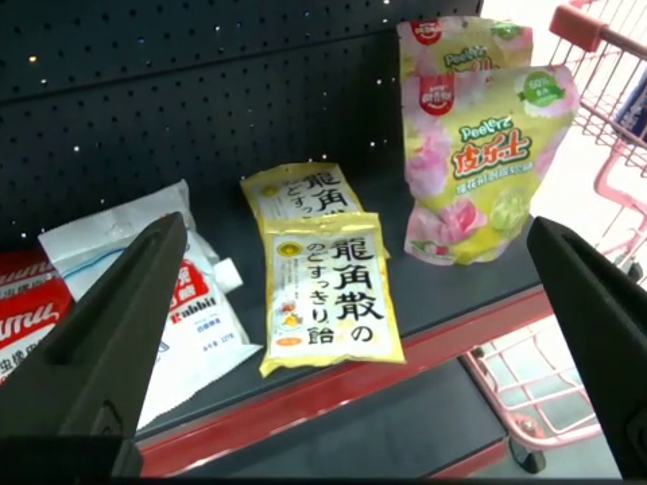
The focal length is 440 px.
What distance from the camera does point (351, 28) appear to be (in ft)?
1.70

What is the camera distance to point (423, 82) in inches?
16.04

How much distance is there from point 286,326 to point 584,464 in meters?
0.78

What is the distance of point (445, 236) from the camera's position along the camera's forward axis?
18.66 inches

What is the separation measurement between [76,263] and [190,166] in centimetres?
18.2

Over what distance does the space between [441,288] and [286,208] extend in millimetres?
206

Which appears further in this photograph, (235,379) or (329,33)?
(329,33)

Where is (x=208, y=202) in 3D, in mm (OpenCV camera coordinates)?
(-149, -51, 572)

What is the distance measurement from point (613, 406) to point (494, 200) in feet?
1.30

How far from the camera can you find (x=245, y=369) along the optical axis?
0.41 meters

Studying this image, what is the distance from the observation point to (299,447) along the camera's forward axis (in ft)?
2.45

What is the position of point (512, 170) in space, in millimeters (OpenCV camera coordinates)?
(193, -73, 449)

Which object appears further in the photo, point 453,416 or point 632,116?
point 453,416

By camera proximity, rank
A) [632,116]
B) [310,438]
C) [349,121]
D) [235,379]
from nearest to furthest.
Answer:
[235,379], [632,116], [349,121], [310,438]

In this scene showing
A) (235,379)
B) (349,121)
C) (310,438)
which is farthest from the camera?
(310,438)

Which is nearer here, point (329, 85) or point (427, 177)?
point (427, 177)

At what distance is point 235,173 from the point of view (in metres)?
0.58

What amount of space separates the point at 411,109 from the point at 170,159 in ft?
0.97

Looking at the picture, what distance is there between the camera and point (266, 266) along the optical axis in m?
0.49

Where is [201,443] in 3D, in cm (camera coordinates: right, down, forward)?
(-10.9, 18.1, 39.1)

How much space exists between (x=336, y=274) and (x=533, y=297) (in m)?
0.22

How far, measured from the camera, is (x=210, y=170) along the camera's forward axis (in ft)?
1.86

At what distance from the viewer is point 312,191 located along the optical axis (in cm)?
56.1
